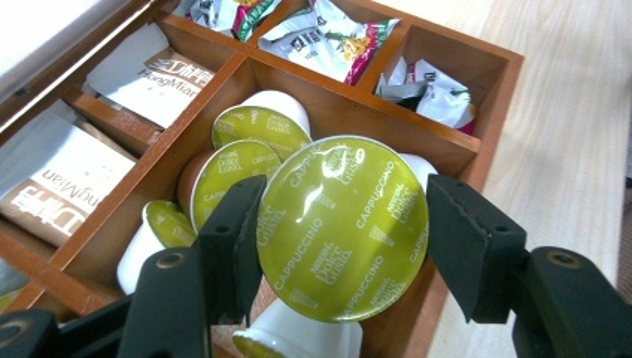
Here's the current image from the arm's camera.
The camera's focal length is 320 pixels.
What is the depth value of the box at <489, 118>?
Maybe 149 mm.

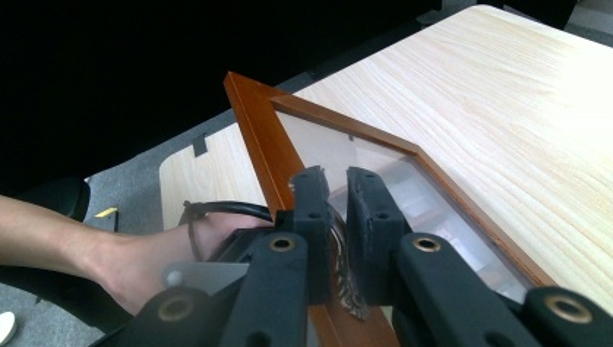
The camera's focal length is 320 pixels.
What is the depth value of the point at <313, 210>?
Maybe 85 mm.

